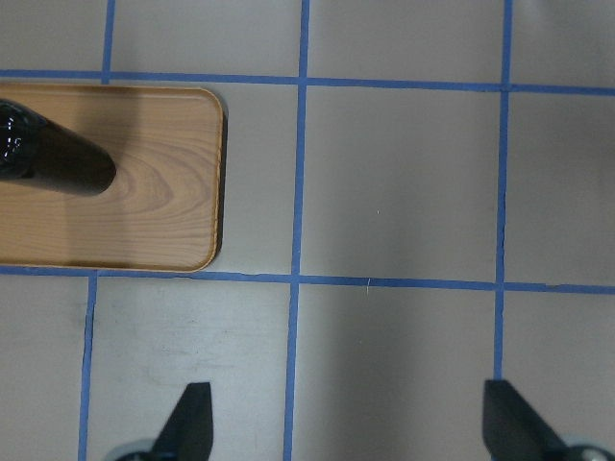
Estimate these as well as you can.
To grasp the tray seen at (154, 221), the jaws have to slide left.
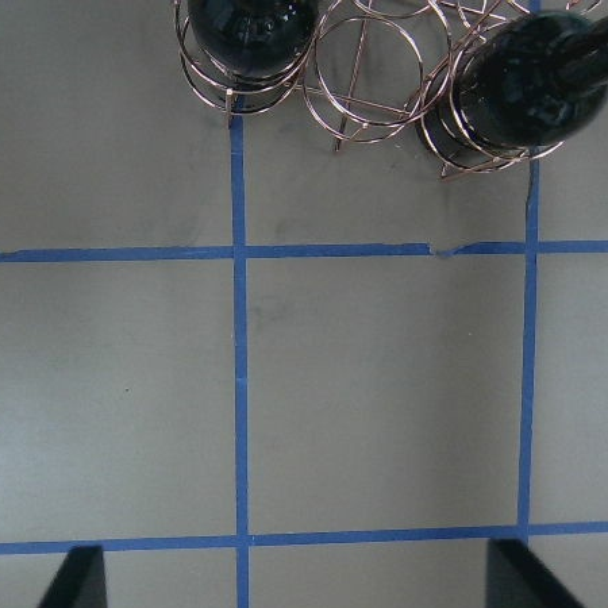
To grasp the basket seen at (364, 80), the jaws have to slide right.
